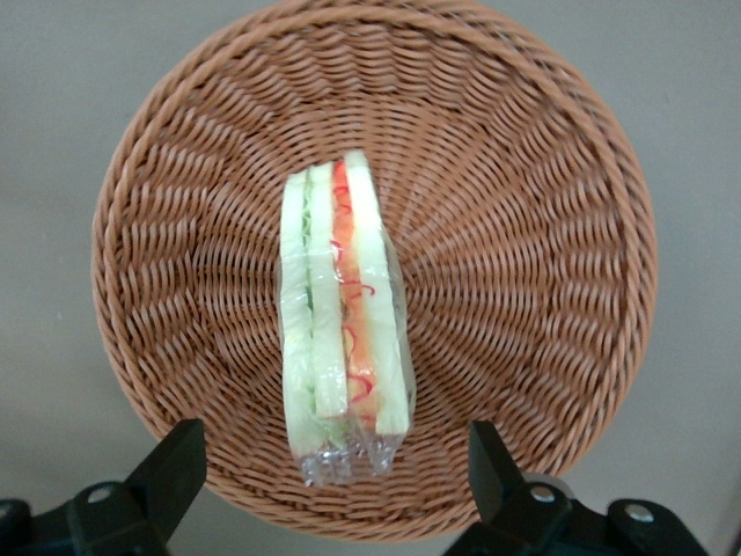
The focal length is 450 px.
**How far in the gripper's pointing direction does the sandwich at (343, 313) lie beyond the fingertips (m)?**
0.032m along the approach axis.

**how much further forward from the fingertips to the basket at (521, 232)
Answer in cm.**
I'd say 11.1cm.

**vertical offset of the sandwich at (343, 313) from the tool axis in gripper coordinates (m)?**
In the end effector's frame, the vertical correction needed to align with the sandwich at (343, 313) is 0.035m up.

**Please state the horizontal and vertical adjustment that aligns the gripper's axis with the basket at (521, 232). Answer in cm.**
The sideways and vertical offset from the gripper's axis to the basket at (521, 232) is 9.9cm to the right and 6.5cm up.

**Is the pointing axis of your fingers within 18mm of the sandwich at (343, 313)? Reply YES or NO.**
NO

